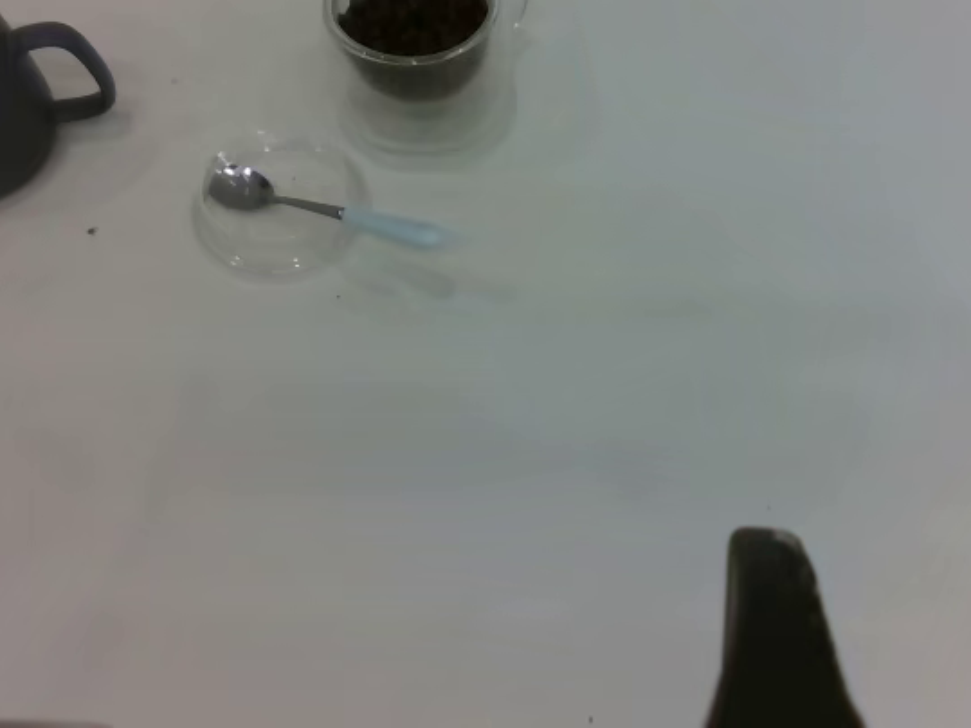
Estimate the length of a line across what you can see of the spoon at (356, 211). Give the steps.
Real span ≈ 12.3 cm
Endpoints: (209, 181), (442, 229)
Span in pixels = √((442 − 209)² + (229 − 181)²) = 238 px
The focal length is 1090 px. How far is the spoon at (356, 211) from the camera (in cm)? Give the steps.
Depth = focal length × real span / span in pixels = 1090 × 12.3 / 238 = 56.3 cm
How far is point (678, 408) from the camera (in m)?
0.511
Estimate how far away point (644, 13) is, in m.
0.649
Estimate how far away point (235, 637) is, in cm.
45.2
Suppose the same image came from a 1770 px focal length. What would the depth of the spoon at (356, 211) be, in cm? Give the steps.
Depth = focal length × real span / span in pixels = 1770 × 12.3 / 238 = 91.5 cm
